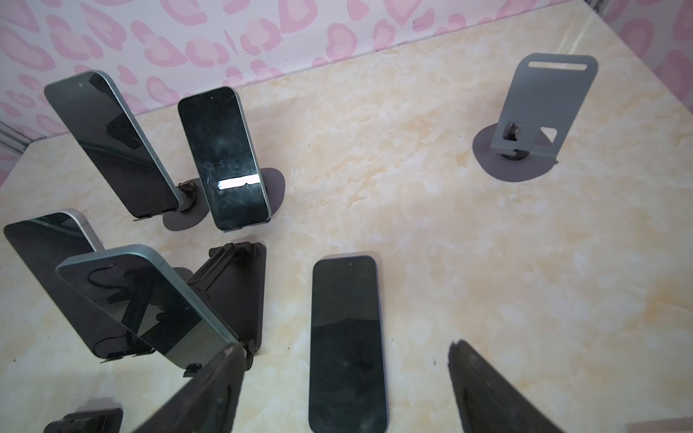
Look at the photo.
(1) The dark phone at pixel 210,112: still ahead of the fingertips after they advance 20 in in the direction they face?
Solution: No.
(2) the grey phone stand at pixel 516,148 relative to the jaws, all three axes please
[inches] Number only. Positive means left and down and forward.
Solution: -7.0, -1.4, 7.3
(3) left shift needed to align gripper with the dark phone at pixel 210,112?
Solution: Yes.
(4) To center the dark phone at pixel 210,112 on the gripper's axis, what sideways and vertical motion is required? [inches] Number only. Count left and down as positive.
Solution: 5.7, -2.5
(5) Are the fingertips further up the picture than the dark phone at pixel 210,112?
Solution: No.
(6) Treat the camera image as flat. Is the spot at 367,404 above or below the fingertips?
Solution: Below.
